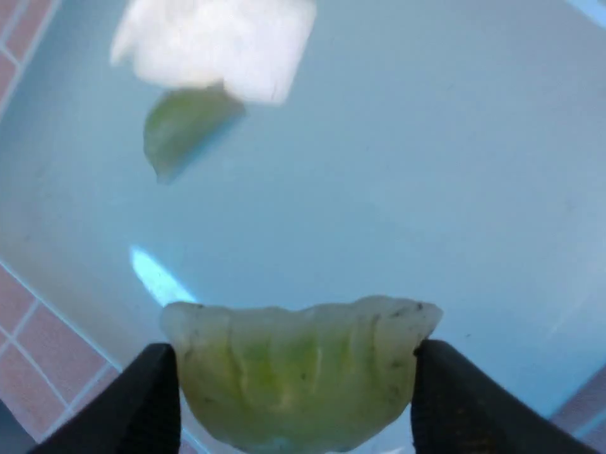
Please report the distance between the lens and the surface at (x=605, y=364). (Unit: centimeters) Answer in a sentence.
The depth is 20.0 cm.
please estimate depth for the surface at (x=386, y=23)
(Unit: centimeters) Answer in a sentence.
It's about 21.0 cm away.
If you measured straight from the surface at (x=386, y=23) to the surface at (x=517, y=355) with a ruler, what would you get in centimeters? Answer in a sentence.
I get 12.7 cm.
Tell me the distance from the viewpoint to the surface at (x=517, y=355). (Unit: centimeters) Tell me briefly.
Approximately 20.3 cm.
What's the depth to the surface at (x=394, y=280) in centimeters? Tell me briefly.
Maybe 21.7 cm.
